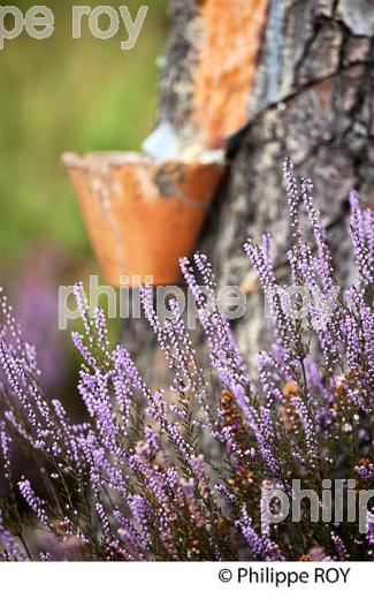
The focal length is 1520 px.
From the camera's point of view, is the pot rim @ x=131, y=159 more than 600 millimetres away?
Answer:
yes
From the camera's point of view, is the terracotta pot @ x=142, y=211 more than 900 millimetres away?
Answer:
yes
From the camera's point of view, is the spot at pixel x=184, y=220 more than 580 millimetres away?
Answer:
yes
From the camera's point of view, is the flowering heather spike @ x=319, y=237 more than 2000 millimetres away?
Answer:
no
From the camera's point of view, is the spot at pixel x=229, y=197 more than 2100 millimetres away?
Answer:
no
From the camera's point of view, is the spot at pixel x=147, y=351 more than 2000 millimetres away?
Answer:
no
